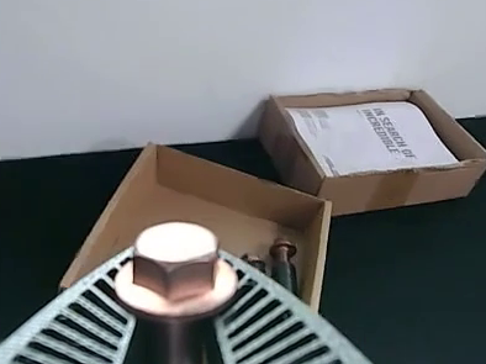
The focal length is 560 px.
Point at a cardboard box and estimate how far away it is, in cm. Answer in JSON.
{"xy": [368, 190], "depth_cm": 48.9}
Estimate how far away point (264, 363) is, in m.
0.088
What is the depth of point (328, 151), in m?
0.508
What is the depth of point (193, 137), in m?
0.526
